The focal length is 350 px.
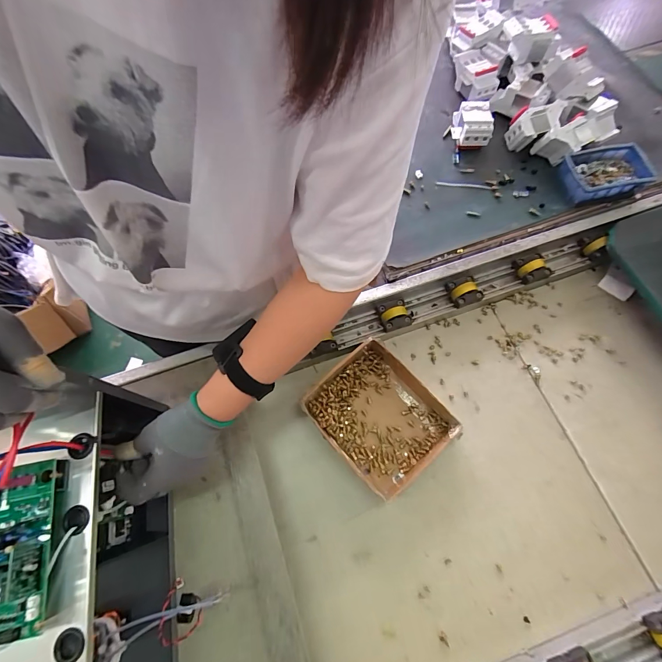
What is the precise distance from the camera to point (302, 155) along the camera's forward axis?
24.5 centimetres

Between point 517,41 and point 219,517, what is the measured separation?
3.474ft

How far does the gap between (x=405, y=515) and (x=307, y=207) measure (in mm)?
513

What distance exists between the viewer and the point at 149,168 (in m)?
0.23

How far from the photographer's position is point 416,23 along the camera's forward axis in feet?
0.62

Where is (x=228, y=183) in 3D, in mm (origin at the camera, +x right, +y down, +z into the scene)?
(-74, -106, 250)

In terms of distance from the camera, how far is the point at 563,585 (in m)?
0.53

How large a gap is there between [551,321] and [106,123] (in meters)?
0.74

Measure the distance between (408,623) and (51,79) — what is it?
703 millimetres

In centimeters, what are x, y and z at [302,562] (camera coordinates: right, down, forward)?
(-4.5, 36.8, 55.0)

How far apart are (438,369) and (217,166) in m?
0.54

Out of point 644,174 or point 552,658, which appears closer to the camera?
point 552,658

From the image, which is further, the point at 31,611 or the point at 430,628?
the point at 430,628

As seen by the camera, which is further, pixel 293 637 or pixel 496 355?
pixel 496 355

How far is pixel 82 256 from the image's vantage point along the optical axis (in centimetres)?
32.1

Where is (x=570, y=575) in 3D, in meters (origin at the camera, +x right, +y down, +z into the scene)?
(0.367, 0.374, 0.531)

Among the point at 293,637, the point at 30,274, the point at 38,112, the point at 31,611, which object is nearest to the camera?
the point at 38,112

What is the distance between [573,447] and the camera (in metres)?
0.59

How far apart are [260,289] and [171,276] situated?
0.11 m

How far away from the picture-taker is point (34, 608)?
0.29 meters

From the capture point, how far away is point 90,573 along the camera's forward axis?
32.4 cm

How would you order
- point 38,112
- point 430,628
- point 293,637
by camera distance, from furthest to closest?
point 430,628 > point 293,637 > point 38,112

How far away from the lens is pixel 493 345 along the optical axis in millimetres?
661
